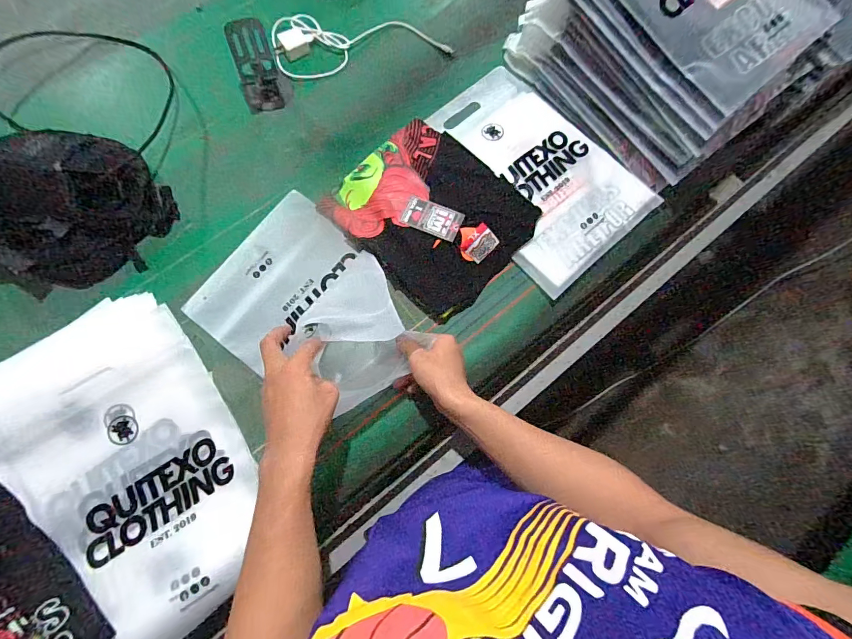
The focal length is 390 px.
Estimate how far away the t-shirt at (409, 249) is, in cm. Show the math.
Endpoints: (365, 157), (497, 275)
True span ≈ 27.2 cm
Apparent span = √((497 - 365)² + (275 - 157)²) = 177 px
Distance from the camera = focal length × true span / apparent span = 390 × 27.2 / 177 = 59.9 cm
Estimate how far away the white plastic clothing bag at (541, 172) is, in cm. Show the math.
Endpoints: (464, 89), (610, 250)
True span ≈ 34.6 cm
Apparent span = √((610 - 464)² + (250 - 89)²) = 217 px
Distance from the camera = focal length × true span / apparent span = 390 × 34.6 / 217 = 62.2 cm
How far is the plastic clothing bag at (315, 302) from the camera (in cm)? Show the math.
Endpoints: (238, 246), (392, 384)
True span ≈ 28.0 cm
Apparent span = √((392 - 238)² + (384 - 246)²) = 207 px
Distance from the camera = focal length × true span / apparent span = 390 × 28.0 / 207 = 52.8 cm
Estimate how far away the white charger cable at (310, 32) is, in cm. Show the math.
Endpoints: (278, 71), (443, 43)
True span ≈ 29.4 cm
Apparent span = √((443 - 278)² + (71 - 43)²) = 167 px
Distance from the camera = focal length × true span / apparent span = 390 × 29.4 / 167 = 68.7 cm
